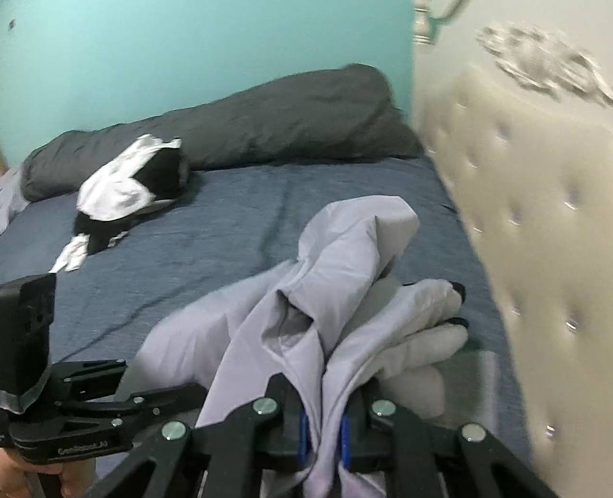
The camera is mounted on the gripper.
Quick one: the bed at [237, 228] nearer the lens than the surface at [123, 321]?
no
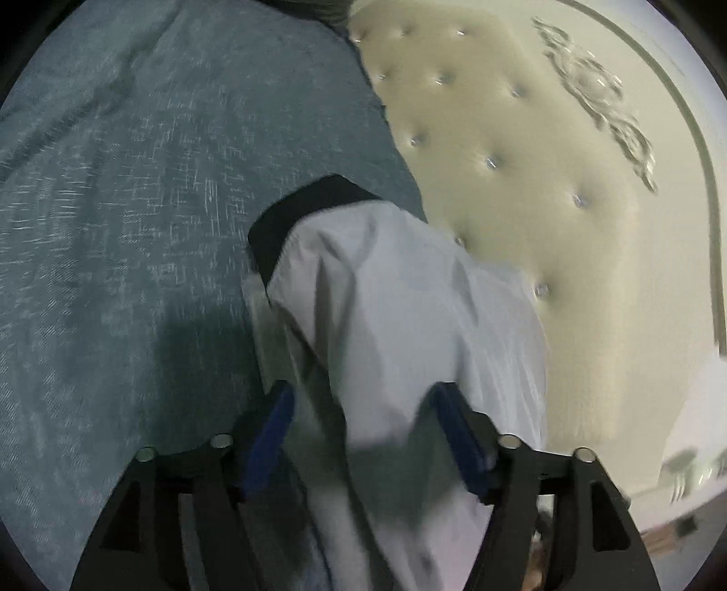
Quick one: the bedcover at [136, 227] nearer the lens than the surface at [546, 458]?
no
